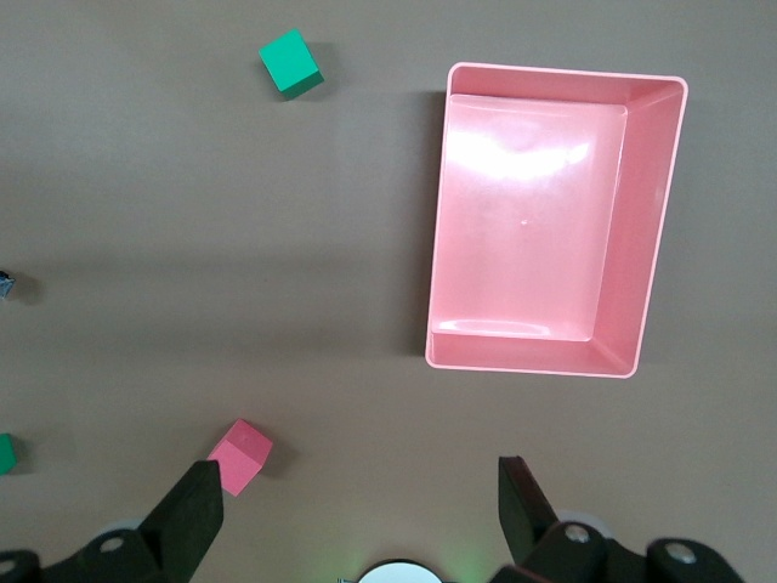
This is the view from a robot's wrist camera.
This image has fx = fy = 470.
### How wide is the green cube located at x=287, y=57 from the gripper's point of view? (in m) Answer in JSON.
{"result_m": 0.049}

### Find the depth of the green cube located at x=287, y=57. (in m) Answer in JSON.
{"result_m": 0.502}

